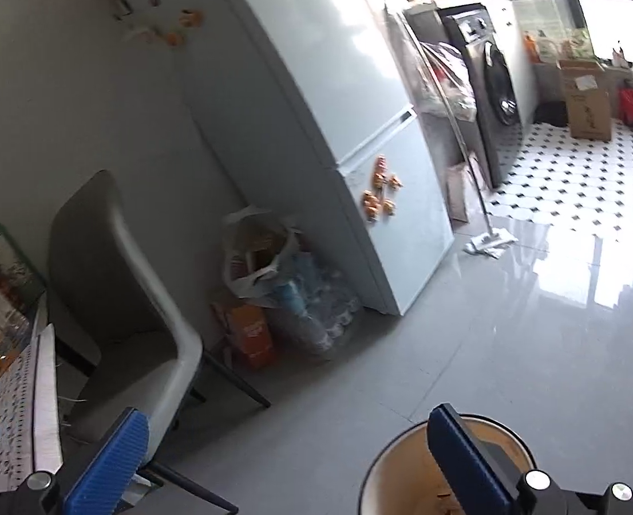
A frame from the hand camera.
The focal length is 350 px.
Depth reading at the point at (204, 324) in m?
1.27m.
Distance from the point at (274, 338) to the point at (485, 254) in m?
0.88m.
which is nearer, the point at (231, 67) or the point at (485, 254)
The point at (231, 67).
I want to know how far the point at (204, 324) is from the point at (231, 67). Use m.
0.91m.
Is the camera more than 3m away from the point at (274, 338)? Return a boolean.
False
